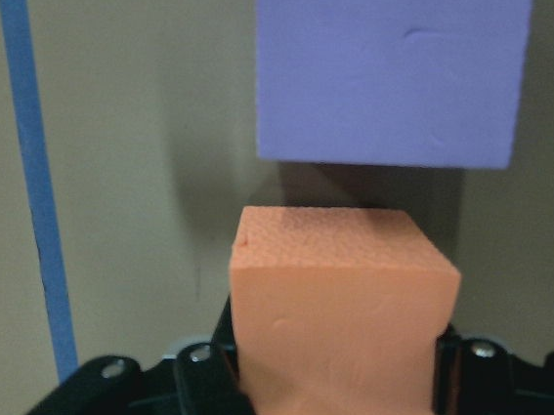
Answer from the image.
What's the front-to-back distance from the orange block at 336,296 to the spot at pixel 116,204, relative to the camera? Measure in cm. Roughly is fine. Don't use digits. Seven centimetres.
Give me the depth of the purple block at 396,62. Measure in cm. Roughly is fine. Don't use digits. Ten centimetres.
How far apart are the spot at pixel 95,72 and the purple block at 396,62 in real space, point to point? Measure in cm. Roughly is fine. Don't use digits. Twelve centimetres.
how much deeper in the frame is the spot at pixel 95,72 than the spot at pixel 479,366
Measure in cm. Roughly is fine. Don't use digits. Seven centimetres.
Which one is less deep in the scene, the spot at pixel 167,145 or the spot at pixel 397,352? The spot at pixel 397,352.
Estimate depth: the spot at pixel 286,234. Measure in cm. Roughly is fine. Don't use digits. Fourteen centimetres.
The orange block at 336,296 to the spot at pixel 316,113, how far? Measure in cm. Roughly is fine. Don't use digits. Four centimetres.
